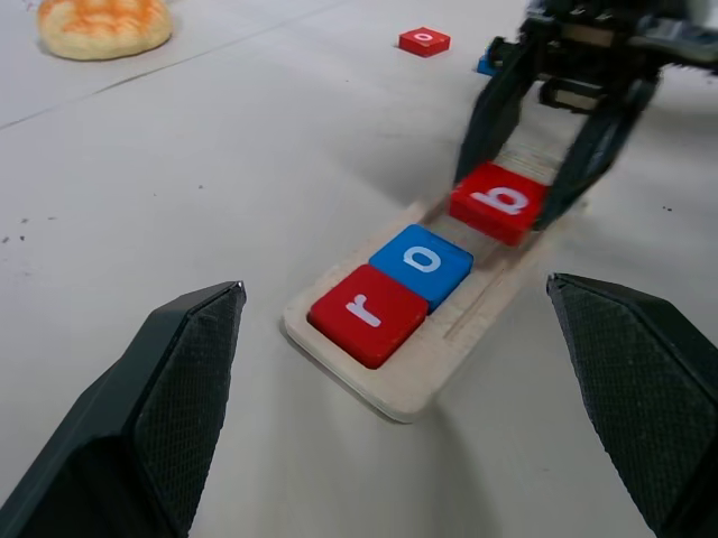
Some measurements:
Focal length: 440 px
<question>Need depth of point (489, 156) from the camera. Give it in centimeters. Round it.</question>
<answer>18 cm from the camera.</answer>
<question>If you stretched a string from the wooden tray seen at (417, 385) straight to point (438, 408), how long would it be? Give it in centimeters. Round it.</question>
<answer>They're about 1 cm apart.</answer>
<question>How much distance lies between point (489, 156) and point (275, 484), point to point? Give it in centimeters. Round it.</question>
<answer>Best guess: 14 cm.</answer>
<question>What distance separates the wooden tray seen at (417, 385) from the camera? Give it in centimeters. Round it.</question>
<answer>The wooden tray seen at (417, 385) sits about 14 cm away.</answer>
<question>Distance of point (509, 295) relative to point (302, 456)? Give it in centimeters. Round it.</question>
<answer>My estimate is 9 cm.</answer>
<question>Out of point (509, 295) and point (302, 456), which one is the farther away?</question>
<answer>Point (509, 295) lies farther out.</answer>
<question>Pick the nearer of point (316, 501) and point (438, 408).</question>
<answer>Point (316, 501) is closest.</answer>
<question>Less than 29 cm between the lens and point (527, 501)?</question>
<answer>Yes</answer>
